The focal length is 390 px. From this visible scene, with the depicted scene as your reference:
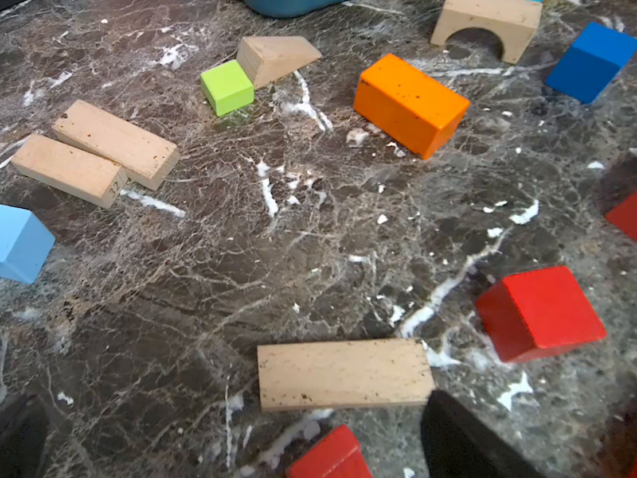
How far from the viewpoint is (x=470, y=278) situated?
0.228 meters

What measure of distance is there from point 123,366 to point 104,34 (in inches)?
10.39

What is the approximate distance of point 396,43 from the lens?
308 millimetres

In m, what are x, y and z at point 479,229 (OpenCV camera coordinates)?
(0.086, -0.007, 0.242)

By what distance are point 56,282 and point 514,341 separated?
0.231 meters

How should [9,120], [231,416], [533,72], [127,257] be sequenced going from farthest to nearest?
[533,72] > [9,120] > [127,257] > [231,416]

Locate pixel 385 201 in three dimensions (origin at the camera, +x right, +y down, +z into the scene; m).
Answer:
(0.037, -0.022, 0.244)

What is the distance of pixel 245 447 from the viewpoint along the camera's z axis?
18.0cm

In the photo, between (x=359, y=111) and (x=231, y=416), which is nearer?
(x=231, y=416)

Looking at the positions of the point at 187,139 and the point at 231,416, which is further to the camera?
the point at 187,139

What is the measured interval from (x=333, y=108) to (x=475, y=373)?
16.8cm

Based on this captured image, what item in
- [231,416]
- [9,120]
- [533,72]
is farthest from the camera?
[533,72]

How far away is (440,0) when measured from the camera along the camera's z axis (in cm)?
33.6

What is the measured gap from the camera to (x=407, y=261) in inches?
8.97

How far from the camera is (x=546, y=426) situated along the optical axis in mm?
202

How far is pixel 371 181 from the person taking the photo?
0.816 feet

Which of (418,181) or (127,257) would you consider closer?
(127,257)

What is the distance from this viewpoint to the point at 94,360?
0.604 ft

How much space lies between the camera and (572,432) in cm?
20.2

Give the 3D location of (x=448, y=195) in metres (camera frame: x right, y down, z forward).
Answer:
(0.073, -0.026, 0.249)

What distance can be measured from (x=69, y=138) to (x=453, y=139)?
0.828ft

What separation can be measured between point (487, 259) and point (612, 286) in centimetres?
5.7

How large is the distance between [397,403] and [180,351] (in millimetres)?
102
